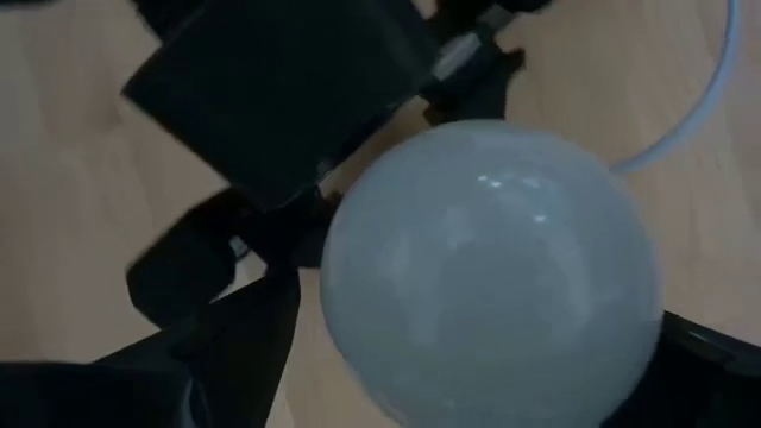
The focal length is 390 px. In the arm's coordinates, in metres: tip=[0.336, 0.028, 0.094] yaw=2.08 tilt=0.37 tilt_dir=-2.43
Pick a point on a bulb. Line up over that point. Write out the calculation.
Bulb: at (492, 309)
Going straight down, the gripper lands at: (421, 281)
Gap right in the picture ≈ 0.012 m
Gap up in the picture ≈ 0.003 m
Picture right, in the arm's axes = (cos(yaw), sin(yaw)) = (cos(2.08), sin(2.08)) = (-0.487, 0.873)
Picture up, in the arm's axes = (-sin(yaw), cos(yaw)) = (-0.873, -0.487)
Move = gap right × picture right + gap up × picture up = 0.012 × (-0.487, 0.873) + 0.003 × (-0.873, -0.487) = (-0.008, 0.009) m
Goal = tip + move = (0.336, 0.028) + (-0.008, 0.009) = (0.328, 0.037) m
Length of the move = √((-0.008)² + 0.009²) = 0.012 m
Lined up already (within 0.02 m)? 0.012 < 0.02, so yes
